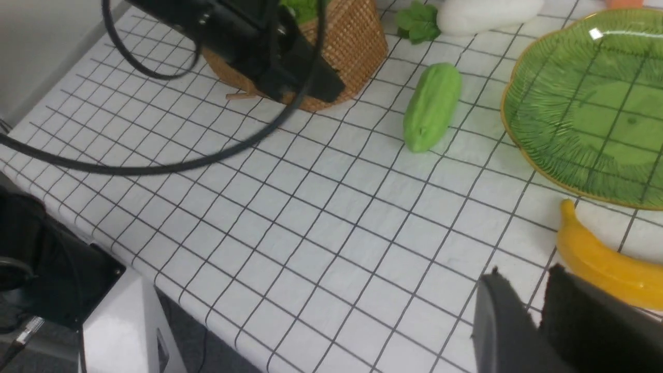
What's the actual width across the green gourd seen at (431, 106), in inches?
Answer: 2.0 in, roughly.
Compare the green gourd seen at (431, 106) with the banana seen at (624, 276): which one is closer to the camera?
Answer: The banana is nearer the lens.
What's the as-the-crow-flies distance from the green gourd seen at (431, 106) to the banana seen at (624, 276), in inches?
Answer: The distance is about 9.8 in.
